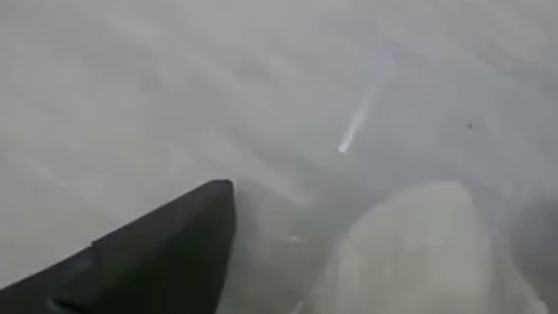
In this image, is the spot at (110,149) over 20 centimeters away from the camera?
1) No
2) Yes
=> 1
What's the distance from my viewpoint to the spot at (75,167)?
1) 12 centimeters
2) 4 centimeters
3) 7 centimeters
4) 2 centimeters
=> 1
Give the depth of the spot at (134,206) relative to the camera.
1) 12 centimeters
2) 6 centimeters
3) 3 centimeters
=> 1
